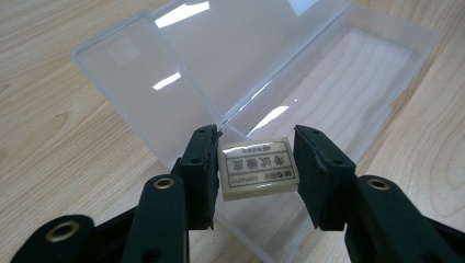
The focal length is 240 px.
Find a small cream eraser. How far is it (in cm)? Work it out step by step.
Pixel: (259, 172)
Opposite edges: (220, 173), (294, 162)
Size in pixels = √((294 − 220)² + (173 − 162)²) = 75 px
True size ≈ 2.9 cm
Distance = focal length × true size ÷ size in pixels = 240 × 2.9 ÷ 75 = 9.3 cm
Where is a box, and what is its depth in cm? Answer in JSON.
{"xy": [257, 67], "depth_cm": 15.7}
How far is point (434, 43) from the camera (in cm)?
19.8
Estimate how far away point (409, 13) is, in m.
0.230
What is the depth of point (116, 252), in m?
0.062
